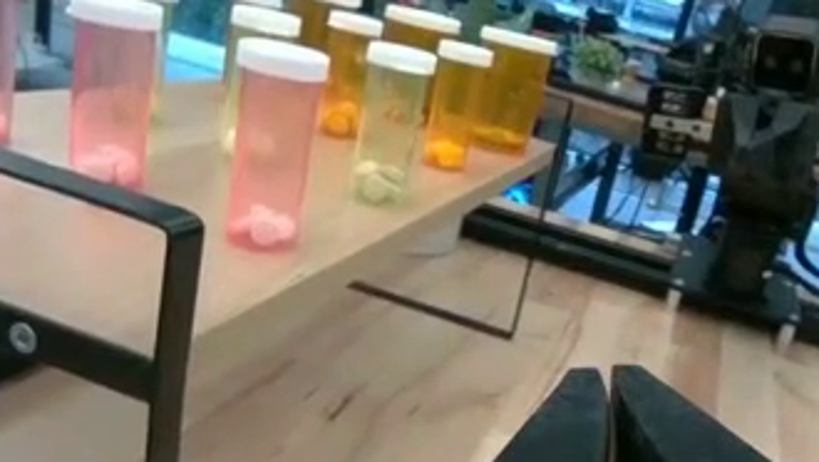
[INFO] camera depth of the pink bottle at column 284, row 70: 233 millimeters
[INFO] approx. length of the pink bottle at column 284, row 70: 64 millimeters
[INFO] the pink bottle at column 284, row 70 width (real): 22 millimeters
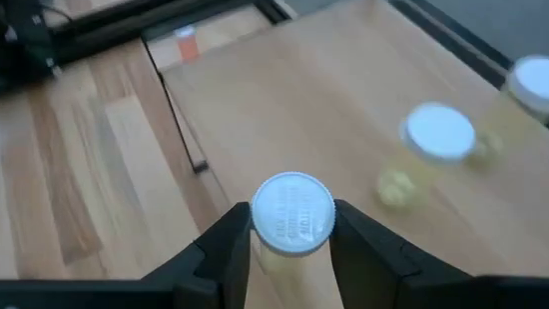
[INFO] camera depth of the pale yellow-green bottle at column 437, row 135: 128 millimeters
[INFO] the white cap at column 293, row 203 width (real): 25 millimeters
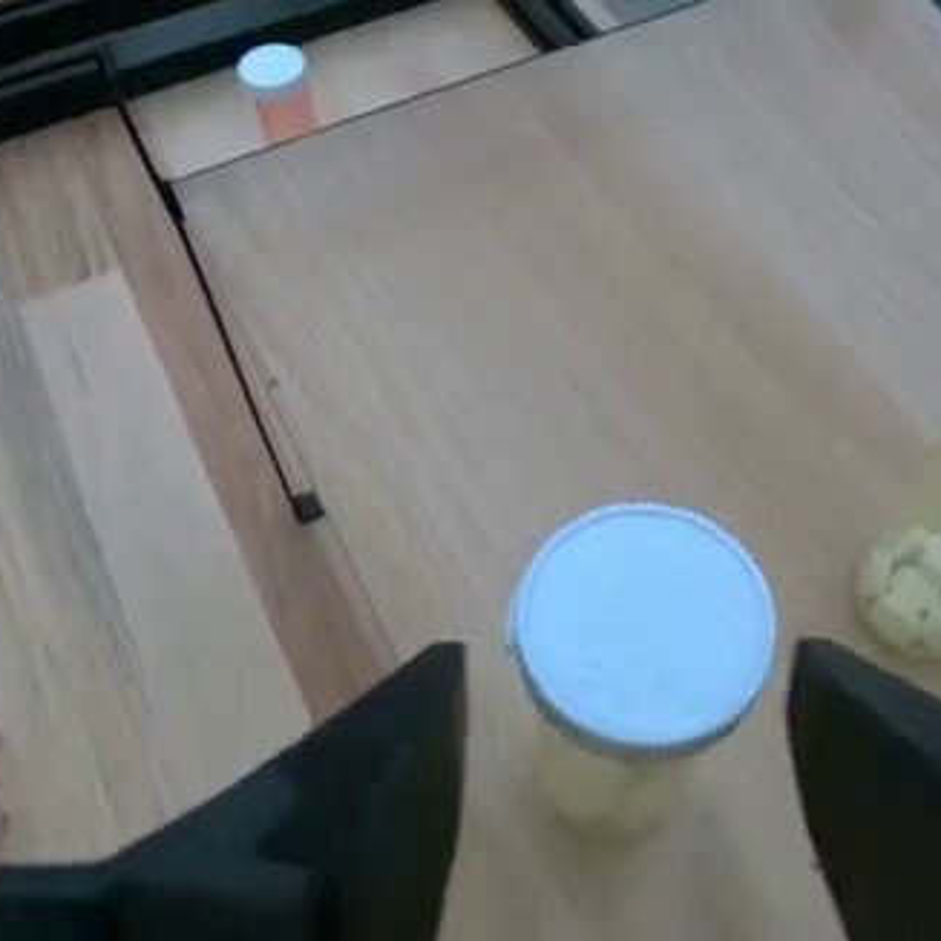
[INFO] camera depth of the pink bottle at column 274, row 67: 363 millimeters
